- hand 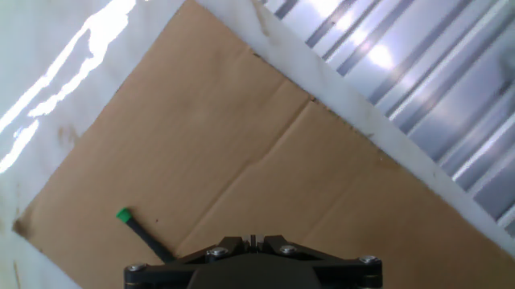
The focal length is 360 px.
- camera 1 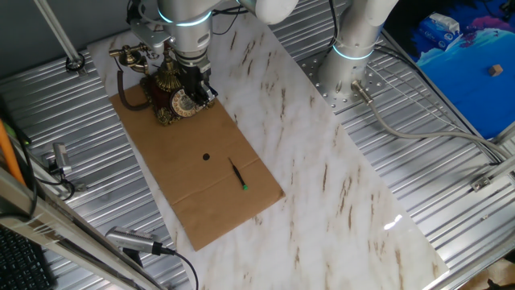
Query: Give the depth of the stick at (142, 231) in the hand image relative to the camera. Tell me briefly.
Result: Roughly 35.0 centimetres.
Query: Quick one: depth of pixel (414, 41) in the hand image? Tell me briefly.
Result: Depth: 34.1 centimetres.
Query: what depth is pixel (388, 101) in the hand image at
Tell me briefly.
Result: Somewhere near 34.3 centimetres.
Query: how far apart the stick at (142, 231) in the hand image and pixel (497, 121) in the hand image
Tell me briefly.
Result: roughly 35.0 centimetres
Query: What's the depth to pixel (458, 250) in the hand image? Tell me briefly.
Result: That's 33.4 centimetres.
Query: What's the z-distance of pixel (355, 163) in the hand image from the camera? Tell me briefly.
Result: Depth: 33.9 centimetres.
